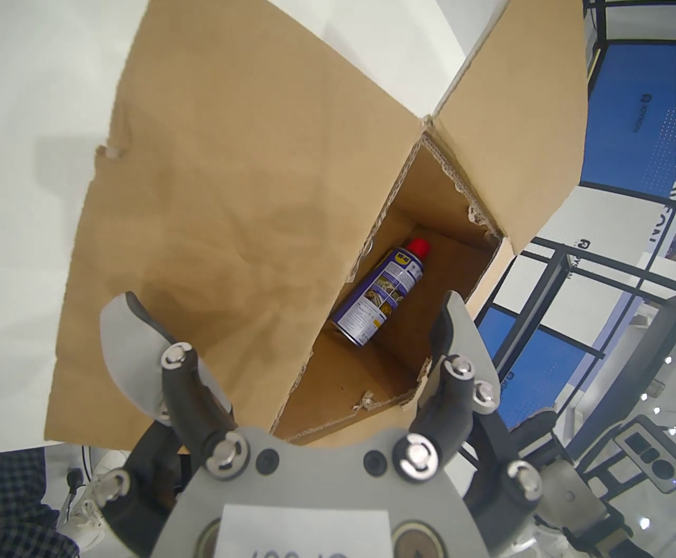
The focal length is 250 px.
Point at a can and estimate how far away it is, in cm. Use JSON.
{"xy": [376, 297], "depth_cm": 39.1}
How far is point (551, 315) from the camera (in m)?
2.353
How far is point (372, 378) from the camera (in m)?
0.329
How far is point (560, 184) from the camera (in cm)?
25.3
